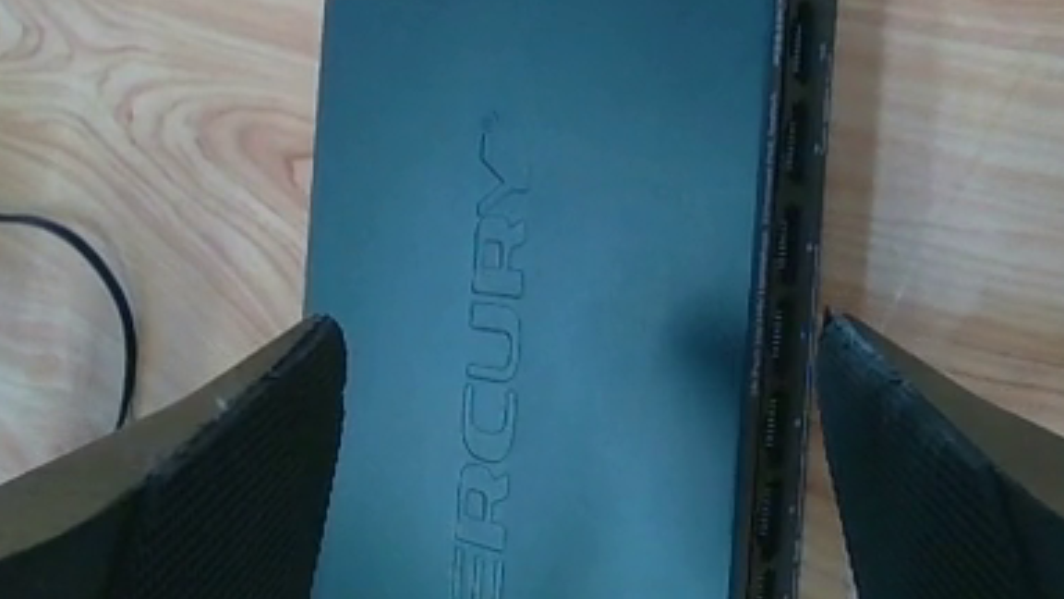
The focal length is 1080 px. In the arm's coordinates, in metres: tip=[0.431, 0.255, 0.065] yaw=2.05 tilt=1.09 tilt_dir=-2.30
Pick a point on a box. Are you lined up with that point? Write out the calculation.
Box: at (547, 461)
Spot straight below the gripper: (667, 350)
Offset right in the image ≈ -0.024 m
Offset up in the image ≈ -0.019 m
Image right, in the arm's axes = (cos(yaw), sin(yaw)) = (cos(2.05), sin(2.05)) = (-0.461, 0.887)
Image up, in the arm's axes = (-sin(yaw), cos(yaw)) = (-0.887, -0.461)
Move = offset right × image right + offset up × image up = -0.024 × (-0.461, 0.887) + (-0.019) × (-0.887, -0.461) = (0.028, -0.013) m
Target = tip + move = (0.431, 0.255) + (0.028, -0.013) = (0.459, 0.242) m
Distance to move = √(0.028² + (-0.013)²) = 0.031 m
Lined up (within 0.02 m)? 0.031 ≥ 0.02, so no
